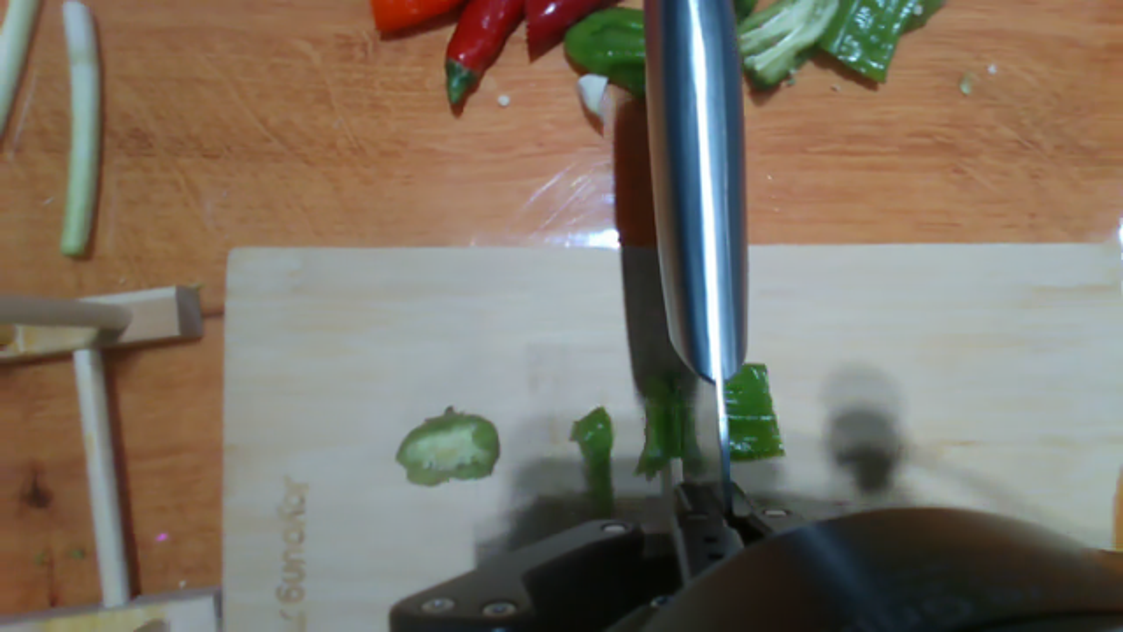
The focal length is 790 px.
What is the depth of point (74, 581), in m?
0.31
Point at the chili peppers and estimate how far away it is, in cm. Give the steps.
Location: (448, 445)
Opposite edges: (396, 453), (497, 438)
Span in the image = √((497 - 396)² + (453 - 438)²) = 102 px
True span ≈ 3.7 cm
Depth = focal length × true span / span in the image = 790 × 3.7 / 102 = 28.7 cm
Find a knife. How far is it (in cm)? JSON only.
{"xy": [697, 176], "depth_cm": 18.5}
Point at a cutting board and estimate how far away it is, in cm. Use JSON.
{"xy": [353, 351], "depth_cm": 29.4}
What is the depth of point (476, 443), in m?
0.29
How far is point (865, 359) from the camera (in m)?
0.29
